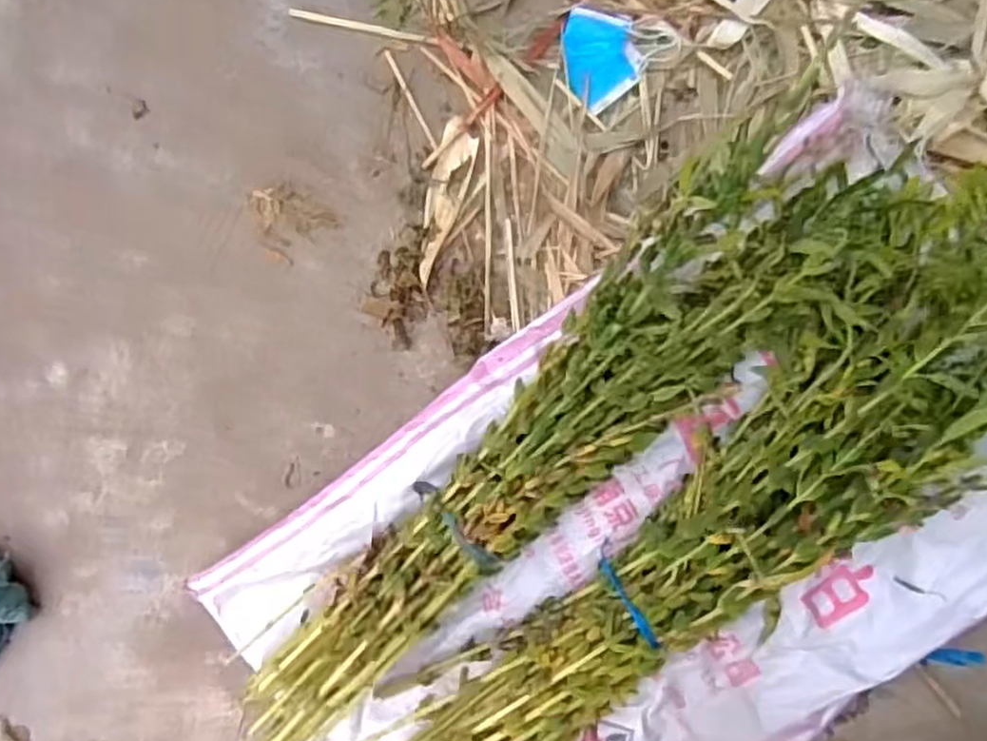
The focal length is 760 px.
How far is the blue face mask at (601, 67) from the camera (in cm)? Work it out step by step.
Opposite edges: (597, 10), (597, 115)
Actual span ≈ 13.9 cm
Span in pixels = 115 − 10 = 105 px
Depth = focal length × actual span / span in pixels = 760 × 13.9 / 105 = 100.6 cm
